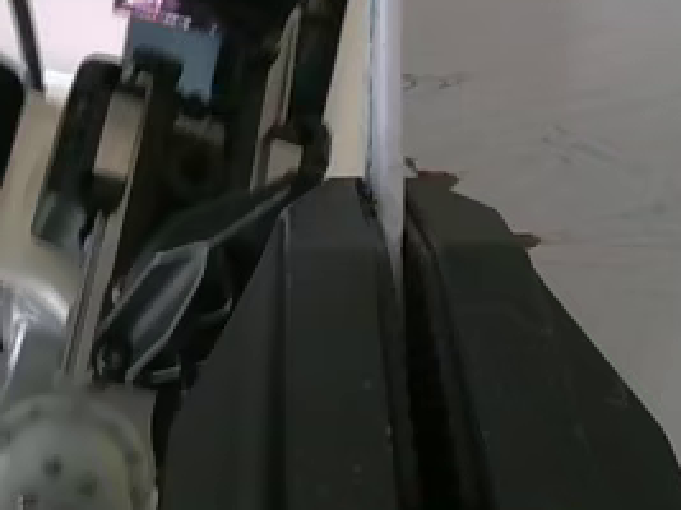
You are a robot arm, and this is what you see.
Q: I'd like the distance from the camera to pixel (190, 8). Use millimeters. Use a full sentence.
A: Looking through the camera, pixel (190, 8) is about 236 mm away.
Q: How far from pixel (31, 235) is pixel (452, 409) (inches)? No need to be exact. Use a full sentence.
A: The real-world distance between pixel (452, 409) and pixel (31, 235) is approximately 6 in.
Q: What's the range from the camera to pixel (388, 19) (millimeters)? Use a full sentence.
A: Along the camera's viewing axis, pixel (388, 19) is 91 mm out.
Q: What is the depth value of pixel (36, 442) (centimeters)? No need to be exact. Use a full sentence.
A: Relative to the camera, pixel (36, 442) sits at a depth of 29 cm.
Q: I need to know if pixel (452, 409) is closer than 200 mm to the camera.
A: Yep
